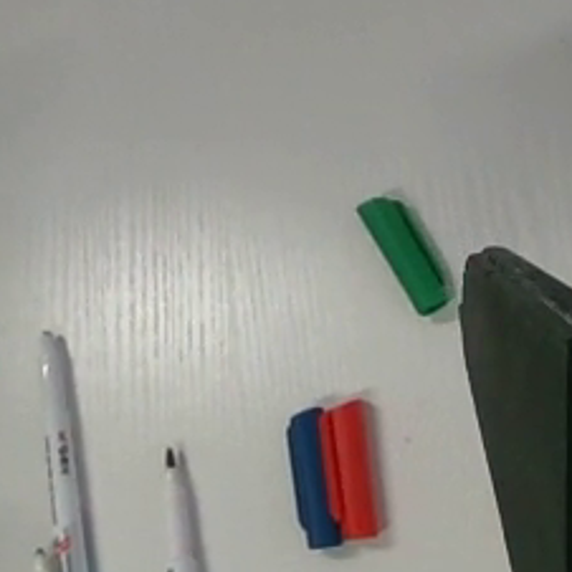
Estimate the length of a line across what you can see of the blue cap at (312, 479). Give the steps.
Real size: about 3.9 cm
Opposite edges: (302, 415), (323, 547)
Apparent size = sqrt((323 - 302)^2 + (547 - 415)^2) = 134 px
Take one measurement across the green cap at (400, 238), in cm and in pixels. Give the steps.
Real size: about 4.0 cm
Opposite edges: (376, 197), (440, 306)
Apparent size = sqrt((440 - 376)^2 + (306 - 197)^2) = 126 px
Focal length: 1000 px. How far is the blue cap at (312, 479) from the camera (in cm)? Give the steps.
Depth = focal length * real size / apparent size = 1000 * 3.9 / 134 = 29.1 cm
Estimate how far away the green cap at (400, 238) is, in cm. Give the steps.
Depth = focal length * real size / apparent size = 1000 * 4.0 / 126 = 31.7 cm
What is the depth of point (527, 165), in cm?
31.8
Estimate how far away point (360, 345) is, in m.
0.322
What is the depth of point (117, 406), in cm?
35.2
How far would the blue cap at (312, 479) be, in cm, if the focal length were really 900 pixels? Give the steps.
Depth = focal length * real size / apparent size = 900 * 3.9 / 134 = 26.2 cm
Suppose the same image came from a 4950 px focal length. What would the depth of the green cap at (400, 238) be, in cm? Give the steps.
Depth = focal length * real size / apparent size = 4950 * 4.0 / 126 = 157.1 cm
